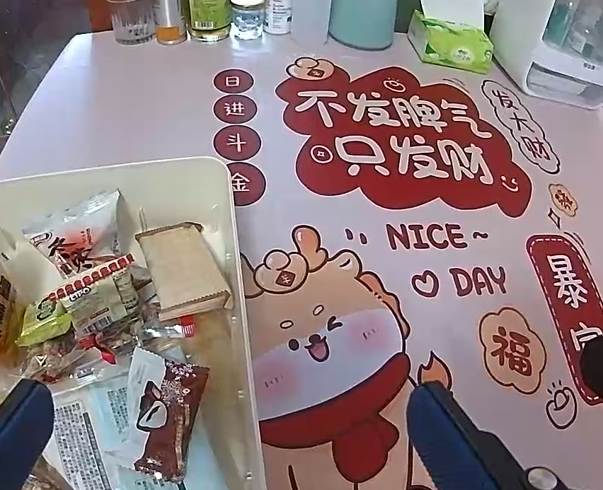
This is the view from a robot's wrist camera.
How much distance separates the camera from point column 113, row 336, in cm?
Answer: 28.8 centimeters
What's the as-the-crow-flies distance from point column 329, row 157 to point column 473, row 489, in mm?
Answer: 452 millimeters
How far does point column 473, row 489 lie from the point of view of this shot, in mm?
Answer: 76 millimeters
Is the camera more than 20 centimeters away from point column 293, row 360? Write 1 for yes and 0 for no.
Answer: 1
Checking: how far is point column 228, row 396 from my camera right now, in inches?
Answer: 11.7 inches
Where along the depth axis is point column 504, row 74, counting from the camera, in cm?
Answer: 70.9 centimeters
